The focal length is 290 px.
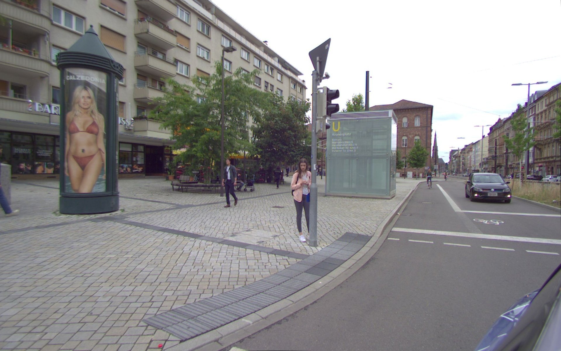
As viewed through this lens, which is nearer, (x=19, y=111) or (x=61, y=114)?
(x=61, y=114)

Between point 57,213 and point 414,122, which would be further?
point 414,122

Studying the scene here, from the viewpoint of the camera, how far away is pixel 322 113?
5.86 m

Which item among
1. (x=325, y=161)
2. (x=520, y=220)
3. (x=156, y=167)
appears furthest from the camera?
(x=156, y=167)

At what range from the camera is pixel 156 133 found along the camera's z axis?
2616 centimetres

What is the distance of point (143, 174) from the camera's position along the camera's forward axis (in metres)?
26.7

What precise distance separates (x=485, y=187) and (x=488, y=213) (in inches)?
187

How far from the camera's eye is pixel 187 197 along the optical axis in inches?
517

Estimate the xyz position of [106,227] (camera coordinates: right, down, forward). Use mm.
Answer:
(-4002, 1247, 6803)

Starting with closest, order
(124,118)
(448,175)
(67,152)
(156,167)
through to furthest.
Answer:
(67,152) → (124,118) → (156,167) → (448,175)

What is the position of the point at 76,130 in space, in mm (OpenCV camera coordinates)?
(-5627, -1116, 8161)

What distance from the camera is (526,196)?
15454mm

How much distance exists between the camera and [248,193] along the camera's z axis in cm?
1599

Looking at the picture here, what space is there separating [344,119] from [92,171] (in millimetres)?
11828

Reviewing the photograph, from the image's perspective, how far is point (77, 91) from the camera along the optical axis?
26.7 ft

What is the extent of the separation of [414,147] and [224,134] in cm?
5228

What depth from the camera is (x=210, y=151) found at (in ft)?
55.7

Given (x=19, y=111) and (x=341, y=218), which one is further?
(x=19, y=111)

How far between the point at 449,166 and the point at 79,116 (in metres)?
80.3

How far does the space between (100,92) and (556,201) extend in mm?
19139

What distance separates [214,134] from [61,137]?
6995mm

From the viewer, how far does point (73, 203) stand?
8094 millimetres

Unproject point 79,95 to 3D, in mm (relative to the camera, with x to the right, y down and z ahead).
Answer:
(-5542, -2082, 8169)
